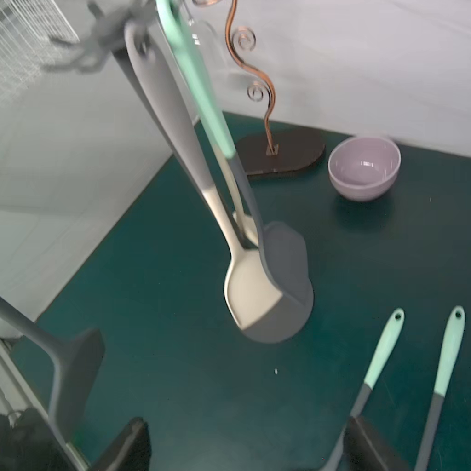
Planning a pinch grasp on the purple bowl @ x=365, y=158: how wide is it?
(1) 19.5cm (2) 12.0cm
2
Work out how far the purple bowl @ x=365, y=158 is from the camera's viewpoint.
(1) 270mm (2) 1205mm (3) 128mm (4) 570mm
4
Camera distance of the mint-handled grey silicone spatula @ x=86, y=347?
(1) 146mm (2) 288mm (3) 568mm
2
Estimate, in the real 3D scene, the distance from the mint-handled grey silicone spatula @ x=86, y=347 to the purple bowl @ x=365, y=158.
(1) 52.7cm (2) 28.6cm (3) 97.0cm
1
